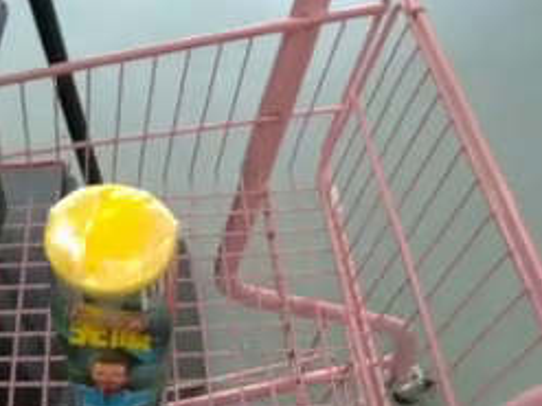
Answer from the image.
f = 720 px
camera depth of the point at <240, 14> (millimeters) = 1904
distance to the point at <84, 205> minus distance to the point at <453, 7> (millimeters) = -1541
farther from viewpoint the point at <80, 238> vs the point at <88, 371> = point at <88, 371>
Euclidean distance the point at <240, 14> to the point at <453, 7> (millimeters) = 552
